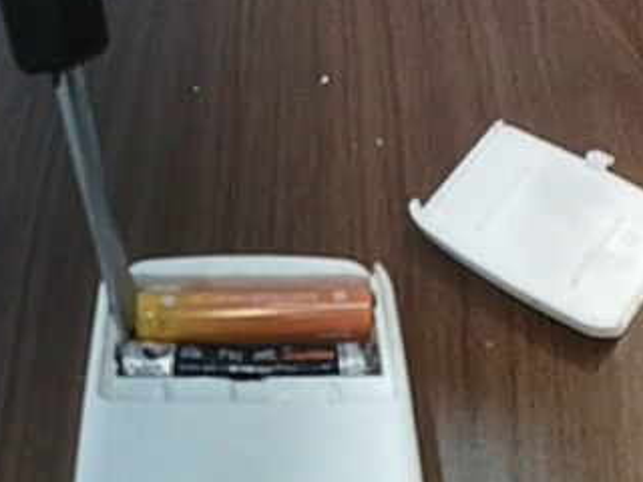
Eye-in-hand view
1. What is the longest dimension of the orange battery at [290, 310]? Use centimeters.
around 4.1 cm
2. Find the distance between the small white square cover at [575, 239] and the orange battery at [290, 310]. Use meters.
around 0.057 m
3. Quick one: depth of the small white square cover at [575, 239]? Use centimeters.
around 11.9 cm
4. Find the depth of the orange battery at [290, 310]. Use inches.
around 4.6 in
